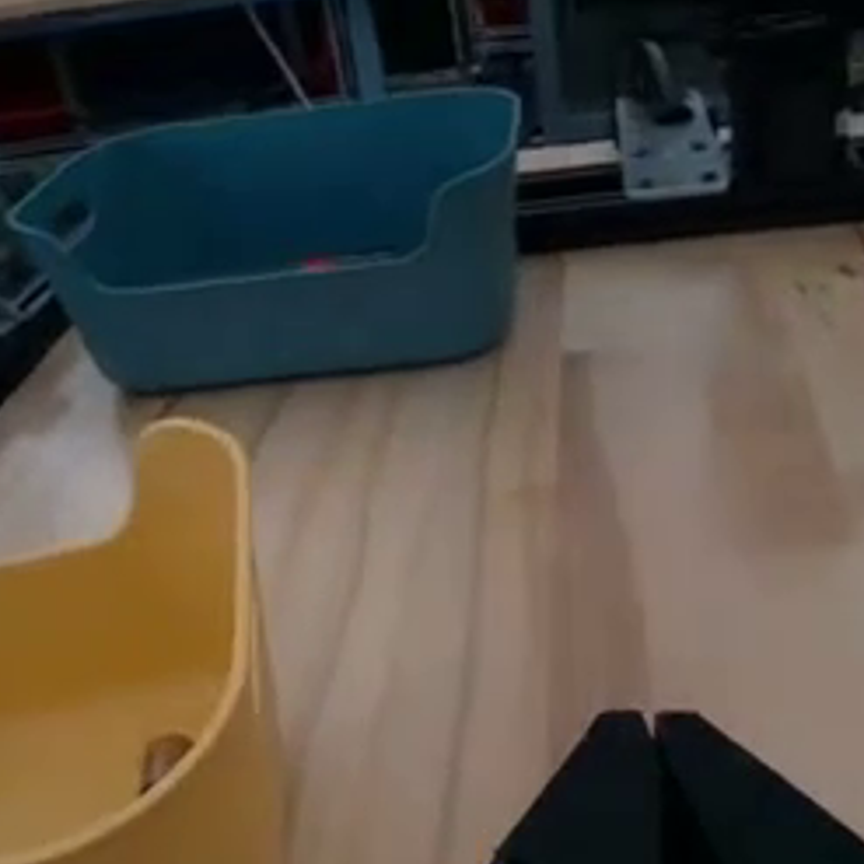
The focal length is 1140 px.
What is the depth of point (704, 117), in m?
0.638
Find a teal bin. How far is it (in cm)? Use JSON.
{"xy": [278, 197], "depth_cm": 54.6}
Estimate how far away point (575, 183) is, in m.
0.598
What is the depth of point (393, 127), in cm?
52.7
